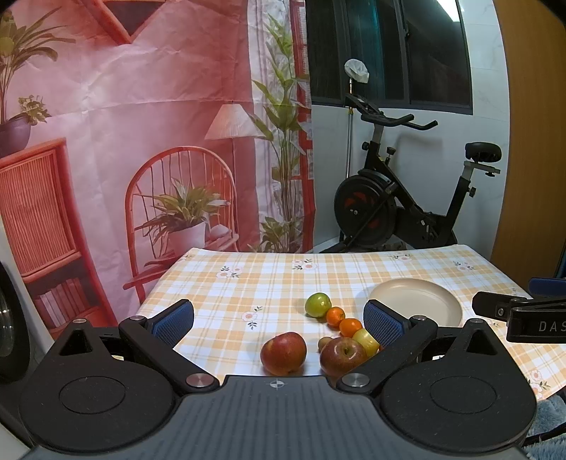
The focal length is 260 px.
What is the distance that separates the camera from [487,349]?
6.5 cm

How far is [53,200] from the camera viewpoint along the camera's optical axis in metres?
0.45

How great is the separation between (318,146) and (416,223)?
2.665 feet

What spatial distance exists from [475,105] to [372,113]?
640 millimetres

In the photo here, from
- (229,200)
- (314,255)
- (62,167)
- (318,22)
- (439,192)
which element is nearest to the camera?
(62,167)

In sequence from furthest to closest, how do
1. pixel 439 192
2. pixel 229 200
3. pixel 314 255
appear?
pixel 439 192 → pixel 229 200 → pixel 314 255

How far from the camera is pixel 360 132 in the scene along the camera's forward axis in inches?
68.41

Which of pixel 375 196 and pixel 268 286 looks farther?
pixel 375 196

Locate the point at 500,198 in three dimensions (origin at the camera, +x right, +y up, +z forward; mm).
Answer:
(1253, 232, 1078)

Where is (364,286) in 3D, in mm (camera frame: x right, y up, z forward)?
(194, -103, 557)

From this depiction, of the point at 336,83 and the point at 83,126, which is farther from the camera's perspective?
the point at 336,83

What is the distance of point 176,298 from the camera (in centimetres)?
54.4

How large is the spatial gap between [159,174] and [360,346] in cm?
64.6

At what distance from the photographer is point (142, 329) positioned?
0.09 meters

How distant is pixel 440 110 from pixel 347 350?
1.63 metres

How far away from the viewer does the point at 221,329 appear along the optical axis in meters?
0.45

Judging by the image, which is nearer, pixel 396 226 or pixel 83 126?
pixel 83 126

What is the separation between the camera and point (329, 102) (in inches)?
65.29

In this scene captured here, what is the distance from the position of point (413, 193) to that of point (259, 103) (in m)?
1.17

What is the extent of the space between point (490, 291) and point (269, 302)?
0.52m

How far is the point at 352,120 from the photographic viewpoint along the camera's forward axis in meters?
1.75

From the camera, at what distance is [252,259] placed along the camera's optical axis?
2.319ft

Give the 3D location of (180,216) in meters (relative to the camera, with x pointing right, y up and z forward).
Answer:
(-0.290, 0.069, 0.760)
